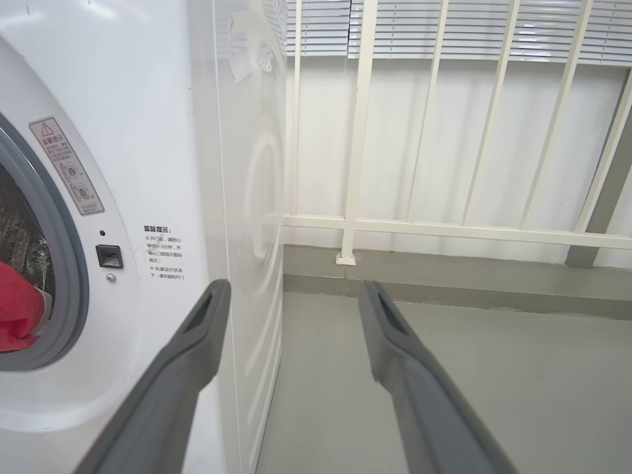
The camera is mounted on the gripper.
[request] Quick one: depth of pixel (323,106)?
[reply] Around 127.4 centimeters.
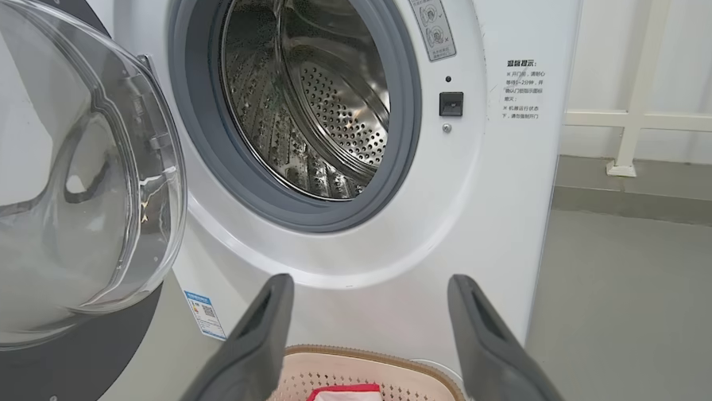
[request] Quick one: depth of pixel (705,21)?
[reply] Around 110.0 centimeters.
